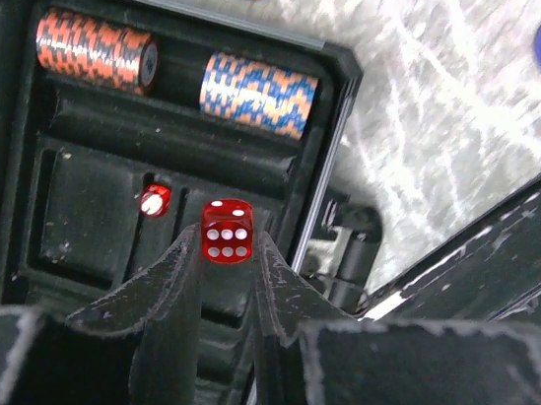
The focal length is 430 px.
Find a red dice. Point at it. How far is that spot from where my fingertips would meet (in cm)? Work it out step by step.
Where the fingertips would meet: at (230, 237), depth ≈ 14.9 cm
Red dice: at (227, 214), depth ≈ 14.3 cm
Ahead = object depth - fingertip depth = 14.3 - 14.9 = -0.6 cm
Right of the fingertips ≈ -0.1 cm
Down from the fingertips ≈ -0.9 cm
Straight-line distance = √(ahead² + right² + down²) = √((-0.6)² + (-0.1)² + (-0.9)²) = 1.1 cm
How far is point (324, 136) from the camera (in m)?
0.26
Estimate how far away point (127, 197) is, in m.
0.32
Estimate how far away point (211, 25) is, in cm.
25.6
